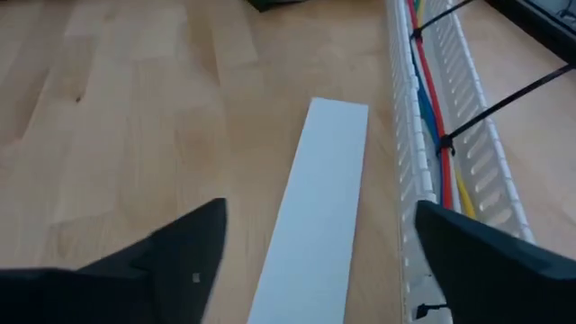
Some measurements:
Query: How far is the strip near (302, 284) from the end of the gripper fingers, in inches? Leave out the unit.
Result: 3.4
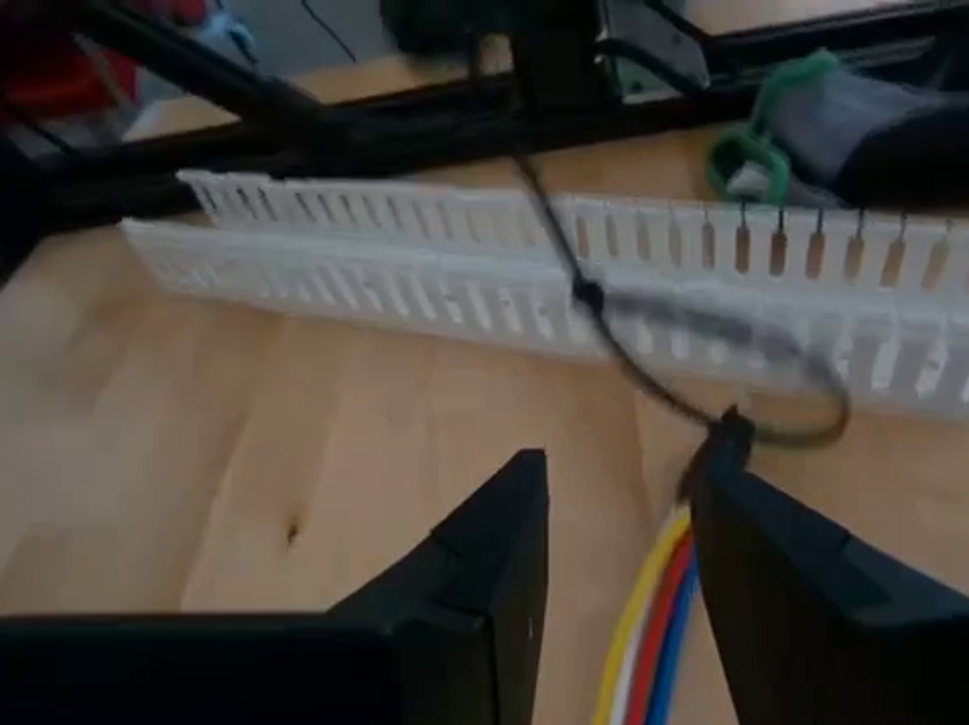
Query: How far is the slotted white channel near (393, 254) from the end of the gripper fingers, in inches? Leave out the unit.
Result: 7.9
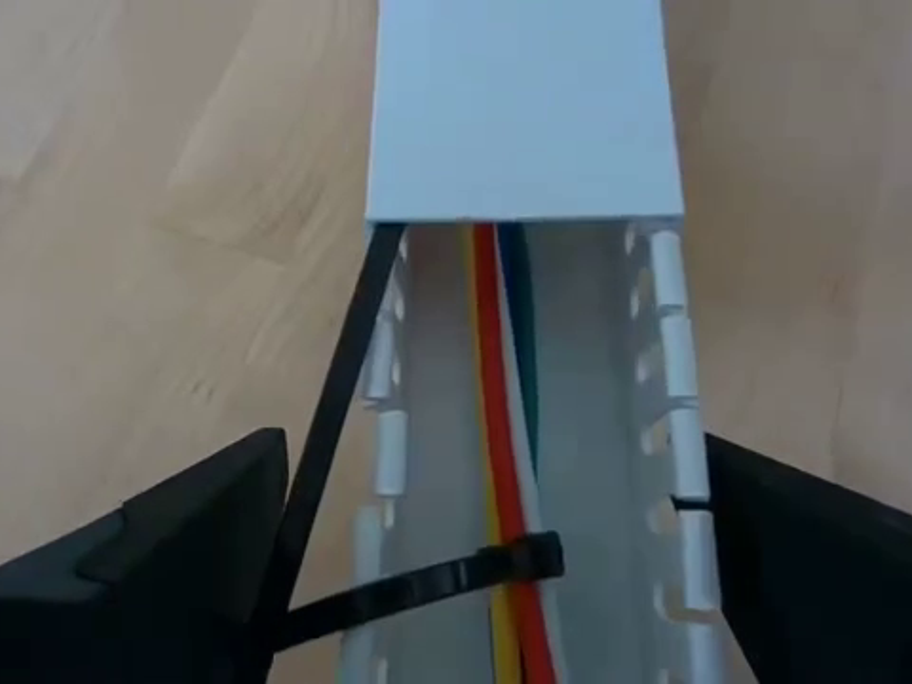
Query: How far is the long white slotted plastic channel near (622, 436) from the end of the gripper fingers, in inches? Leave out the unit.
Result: 1.4
